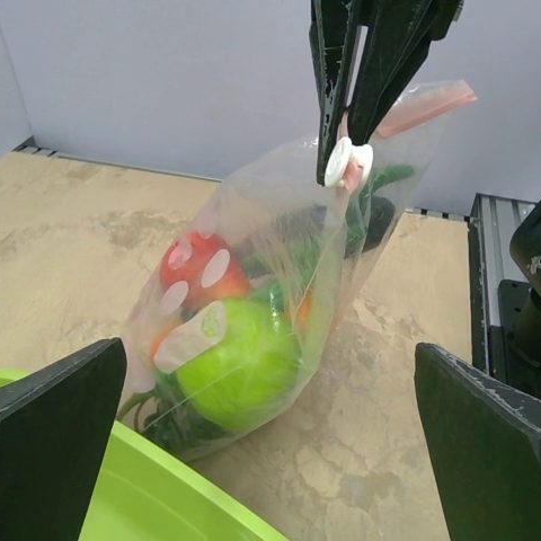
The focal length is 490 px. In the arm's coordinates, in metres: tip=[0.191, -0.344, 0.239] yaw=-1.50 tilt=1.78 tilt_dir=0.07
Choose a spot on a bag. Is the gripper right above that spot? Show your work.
Bag: pixel (258, 327)
Where the gripper would land: below the image
Error right in the image ≈ -0.010 m
Error up in the image ≈ 0.092 m
Image right, in the arm's axes = (cos(yaw), sin(yaw)) = (cos(-1.50), sin(-1.50)) = (0.071, -0.997)
Image up, in the arm's axes = (-sin(yaw), cos(yaw)) = (0.997, 0.071)
Move = error right × image right + error up × image up = -0.010 × (0.071, -0.997) + 0.092 × (0.997, 0.071) = (0.091, 0.017) m
Goal = tip + move = (0.191, -0.344) + (0.091, 0.017) = (0.282, -0.327) m
Distance to move = √(0.091² + 0.017²) = 0.093 m
Lined up (within 0.02 m)? 0.093 ≥ 0.02, so no
